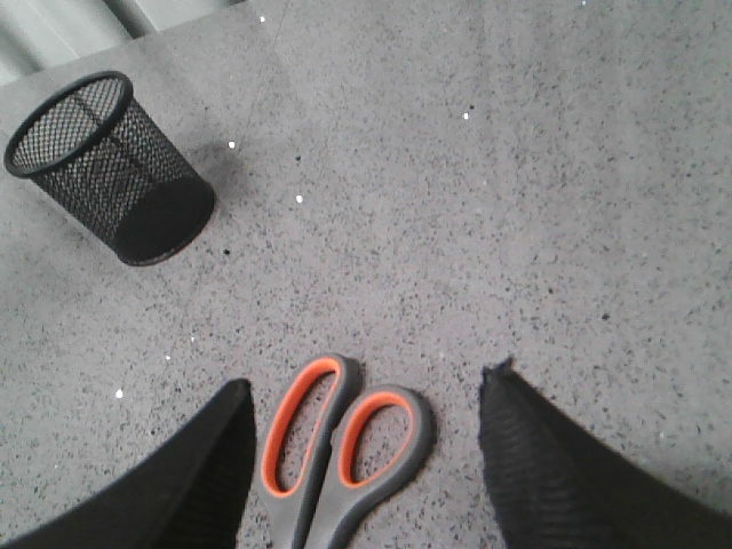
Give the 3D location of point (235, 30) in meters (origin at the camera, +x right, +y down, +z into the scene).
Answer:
(-0.136, -0.233, 0.565)

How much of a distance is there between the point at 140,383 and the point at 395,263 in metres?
0.161

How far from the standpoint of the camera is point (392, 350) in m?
0.274

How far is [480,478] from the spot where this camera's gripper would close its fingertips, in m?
0.127

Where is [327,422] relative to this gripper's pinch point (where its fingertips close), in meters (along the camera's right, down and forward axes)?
(-0.020, 0.040, 0.133)

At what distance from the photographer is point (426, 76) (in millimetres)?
401

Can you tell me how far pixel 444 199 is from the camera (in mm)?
322

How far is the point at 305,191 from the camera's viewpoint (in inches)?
14.66

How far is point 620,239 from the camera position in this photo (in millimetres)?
265

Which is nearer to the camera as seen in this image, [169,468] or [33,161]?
[169,468]

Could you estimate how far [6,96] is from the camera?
2.230 ft

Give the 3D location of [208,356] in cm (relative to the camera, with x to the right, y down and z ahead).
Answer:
(-9.1, 5.3, 31.5)

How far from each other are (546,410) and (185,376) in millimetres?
259

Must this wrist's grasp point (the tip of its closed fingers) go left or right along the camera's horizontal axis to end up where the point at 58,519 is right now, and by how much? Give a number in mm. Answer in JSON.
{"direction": "left", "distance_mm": 39}

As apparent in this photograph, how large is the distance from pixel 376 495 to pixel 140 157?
0.880 feet

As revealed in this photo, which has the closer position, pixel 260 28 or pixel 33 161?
pixel 33 161

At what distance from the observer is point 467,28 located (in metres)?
0.418

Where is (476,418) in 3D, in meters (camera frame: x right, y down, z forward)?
(0.045, 0.066, 0.239)

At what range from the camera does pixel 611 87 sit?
0.326 m

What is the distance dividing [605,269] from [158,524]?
0.235 meters

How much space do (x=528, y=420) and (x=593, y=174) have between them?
0.770 feet

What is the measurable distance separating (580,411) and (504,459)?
5.62 inches

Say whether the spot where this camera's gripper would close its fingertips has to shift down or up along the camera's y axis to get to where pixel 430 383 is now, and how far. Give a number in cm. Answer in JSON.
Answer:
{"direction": "down", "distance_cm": 2.4}

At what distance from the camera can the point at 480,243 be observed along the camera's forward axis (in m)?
0.294

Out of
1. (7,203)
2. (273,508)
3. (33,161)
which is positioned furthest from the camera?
(7,203)

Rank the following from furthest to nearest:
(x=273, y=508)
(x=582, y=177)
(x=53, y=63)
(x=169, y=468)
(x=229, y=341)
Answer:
1. (x=53, y=63)
2. (x=229, y=341)
3. (x=582, y=177)
4. (x=273, y=508)
5. (x=169, y=468)

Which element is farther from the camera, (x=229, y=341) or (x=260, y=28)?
(x=260, y=28)
